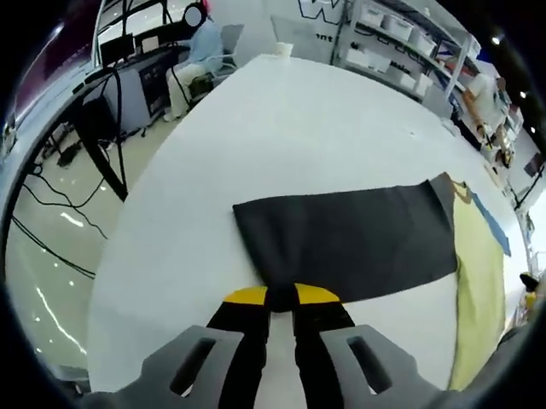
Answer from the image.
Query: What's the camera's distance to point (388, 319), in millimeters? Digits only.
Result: 117
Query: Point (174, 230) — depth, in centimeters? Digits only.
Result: 14.4
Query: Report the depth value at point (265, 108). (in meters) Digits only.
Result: 0.282
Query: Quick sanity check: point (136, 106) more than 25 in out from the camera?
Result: yes
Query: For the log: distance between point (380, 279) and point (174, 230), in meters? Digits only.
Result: 0.195
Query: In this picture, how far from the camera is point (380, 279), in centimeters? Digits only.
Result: 13.9
